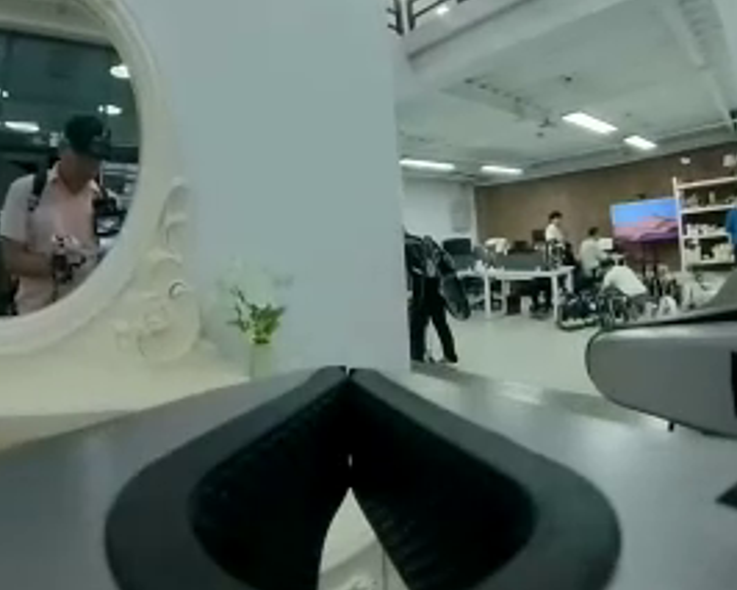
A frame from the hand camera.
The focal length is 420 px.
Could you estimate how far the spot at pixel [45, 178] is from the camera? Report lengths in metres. 0.572 metres, roughly.
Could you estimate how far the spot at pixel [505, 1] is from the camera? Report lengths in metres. 2.549 metres, roughly.
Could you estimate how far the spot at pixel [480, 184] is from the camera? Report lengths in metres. 5.320 metres, roughly.
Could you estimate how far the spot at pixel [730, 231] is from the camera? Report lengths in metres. 5.294 metres, roughly.
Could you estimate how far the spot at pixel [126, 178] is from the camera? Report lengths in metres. 0.656 metres, roughly.
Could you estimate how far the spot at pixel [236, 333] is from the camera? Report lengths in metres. 0.790 metres, roughly.
